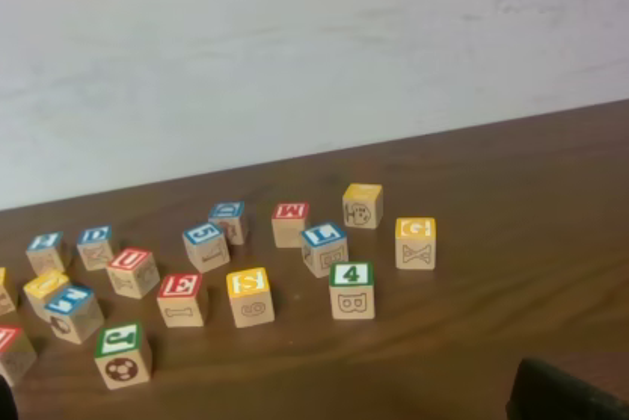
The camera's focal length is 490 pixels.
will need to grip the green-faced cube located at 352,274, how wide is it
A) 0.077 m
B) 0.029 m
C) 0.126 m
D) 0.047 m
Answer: B) 0.029 m
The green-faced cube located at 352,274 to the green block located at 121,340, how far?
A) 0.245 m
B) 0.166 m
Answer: B) 0.166 m
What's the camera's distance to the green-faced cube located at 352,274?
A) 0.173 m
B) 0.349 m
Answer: B) 0.349 m
